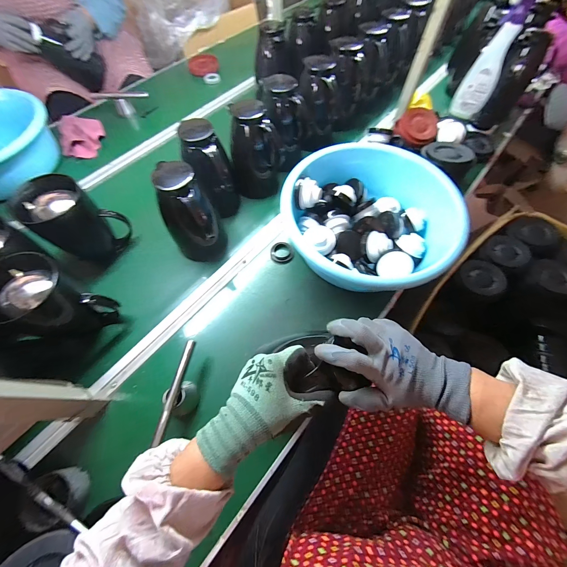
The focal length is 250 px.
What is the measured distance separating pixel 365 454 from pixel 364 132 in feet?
2.782

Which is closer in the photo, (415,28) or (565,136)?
(415,28)

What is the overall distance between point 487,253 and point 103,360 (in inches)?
40.28

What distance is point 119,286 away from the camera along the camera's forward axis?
0.620 m

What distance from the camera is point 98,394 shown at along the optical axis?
0.487 m

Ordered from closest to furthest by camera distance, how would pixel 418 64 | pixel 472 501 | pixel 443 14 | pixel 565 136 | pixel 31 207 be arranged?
1. pixel 472 501
2. pixel 31 207
3. pixel 443 14
4. pixel 418 64
5. pixel 565 136

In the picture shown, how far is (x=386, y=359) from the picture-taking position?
30.2 centimetres

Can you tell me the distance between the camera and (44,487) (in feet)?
1.284

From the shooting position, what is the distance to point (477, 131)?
0.830 m

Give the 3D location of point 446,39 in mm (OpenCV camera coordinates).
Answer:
(695, -1037, 1080)

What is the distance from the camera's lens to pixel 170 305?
632 mm

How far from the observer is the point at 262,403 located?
0.272 meters

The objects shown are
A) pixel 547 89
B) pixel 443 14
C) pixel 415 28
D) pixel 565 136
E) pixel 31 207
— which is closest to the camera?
pixel 31 207

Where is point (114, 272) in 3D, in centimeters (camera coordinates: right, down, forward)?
(-42.3, -2.7, 63.6)

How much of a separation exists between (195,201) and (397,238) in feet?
1.523

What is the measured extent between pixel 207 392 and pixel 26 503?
0.949 ft

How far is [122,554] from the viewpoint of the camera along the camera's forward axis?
0.711 ft

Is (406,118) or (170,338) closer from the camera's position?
(170,338)

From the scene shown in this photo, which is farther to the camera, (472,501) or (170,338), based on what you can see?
(170,338)

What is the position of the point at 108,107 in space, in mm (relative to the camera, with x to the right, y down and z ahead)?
(-584, -589, 849)

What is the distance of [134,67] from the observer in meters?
1.001

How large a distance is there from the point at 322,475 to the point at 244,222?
57.5cm

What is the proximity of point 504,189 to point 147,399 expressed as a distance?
2148 mm
